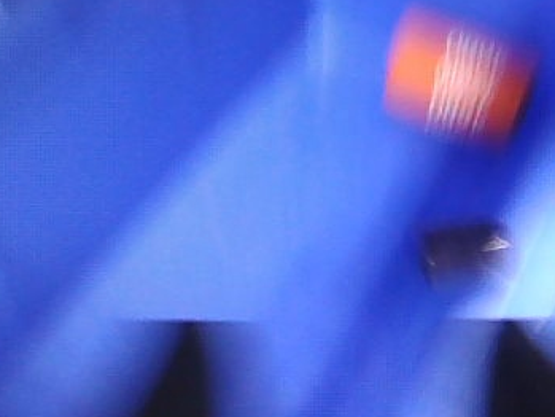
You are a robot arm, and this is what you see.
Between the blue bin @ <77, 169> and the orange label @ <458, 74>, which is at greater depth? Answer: The orange label.
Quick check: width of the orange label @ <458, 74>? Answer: 8 cm.
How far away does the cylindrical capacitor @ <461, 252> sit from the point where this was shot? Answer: 38 cm.
